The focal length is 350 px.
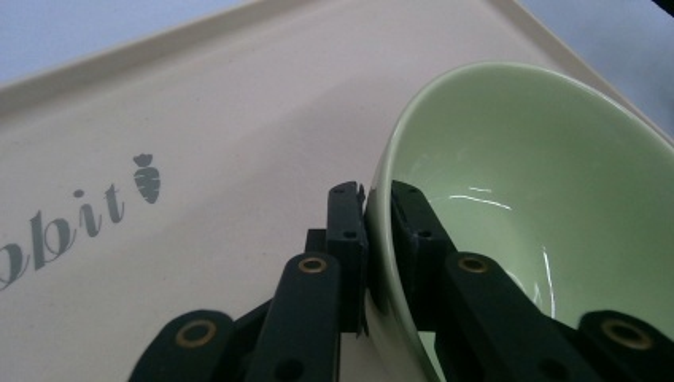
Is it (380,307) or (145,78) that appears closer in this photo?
(380,307)

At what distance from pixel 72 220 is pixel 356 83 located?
13.1 centimetres

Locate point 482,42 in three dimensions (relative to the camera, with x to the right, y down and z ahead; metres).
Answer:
(0.095, -0.096, 0.222)

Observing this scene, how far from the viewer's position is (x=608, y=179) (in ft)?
0.372

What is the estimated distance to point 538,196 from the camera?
13.7 centimetres

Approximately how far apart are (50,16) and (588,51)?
1.099 ft

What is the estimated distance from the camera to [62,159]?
0.385 feet

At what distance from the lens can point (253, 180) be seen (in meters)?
0.135

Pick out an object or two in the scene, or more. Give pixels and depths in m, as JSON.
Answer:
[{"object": "small carrot", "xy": [147, 175], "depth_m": 0.124}, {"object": "tray", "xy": [199, 120], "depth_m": 0.139}, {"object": "bowl", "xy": [517, 183], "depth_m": 0.138}]

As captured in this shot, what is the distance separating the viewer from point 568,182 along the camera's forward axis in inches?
4.95

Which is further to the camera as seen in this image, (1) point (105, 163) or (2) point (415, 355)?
(1) point (105, 163)

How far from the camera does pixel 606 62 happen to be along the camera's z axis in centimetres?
26.0

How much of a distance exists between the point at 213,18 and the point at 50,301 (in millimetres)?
124

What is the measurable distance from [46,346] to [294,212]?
83 millimetres

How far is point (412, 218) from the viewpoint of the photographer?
0.254 ft

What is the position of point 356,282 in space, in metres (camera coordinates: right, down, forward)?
(0.005, 0.020, 0.075)

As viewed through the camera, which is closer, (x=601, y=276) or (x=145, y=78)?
(x=601, y=276)

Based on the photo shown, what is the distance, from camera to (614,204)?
11.4 cm
